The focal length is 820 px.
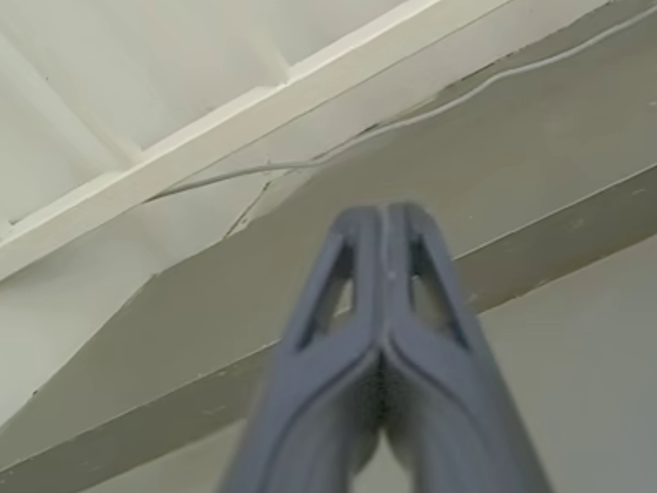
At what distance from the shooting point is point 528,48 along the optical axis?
36.99 inches

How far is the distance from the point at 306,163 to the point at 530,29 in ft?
1.06

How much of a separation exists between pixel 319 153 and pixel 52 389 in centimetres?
43.8

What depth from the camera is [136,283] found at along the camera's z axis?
42.34 inches

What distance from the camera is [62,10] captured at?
38.41 inches

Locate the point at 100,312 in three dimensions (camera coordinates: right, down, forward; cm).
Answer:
(-29.1, 8.4, 105.6)

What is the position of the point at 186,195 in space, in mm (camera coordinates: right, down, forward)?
(-188, -68, 1079)

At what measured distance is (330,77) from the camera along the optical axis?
0.78 meters

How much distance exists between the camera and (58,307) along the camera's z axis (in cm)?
102.3

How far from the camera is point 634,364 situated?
0.65 m

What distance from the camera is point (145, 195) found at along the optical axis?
0.87 metres

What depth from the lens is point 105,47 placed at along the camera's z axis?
1019 mm

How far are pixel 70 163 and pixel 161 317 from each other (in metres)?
0.22

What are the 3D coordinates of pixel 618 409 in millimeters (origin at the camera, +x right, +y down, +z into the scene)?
(224, 125, 632)

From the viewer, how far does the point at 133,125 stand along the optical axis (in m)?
1.03
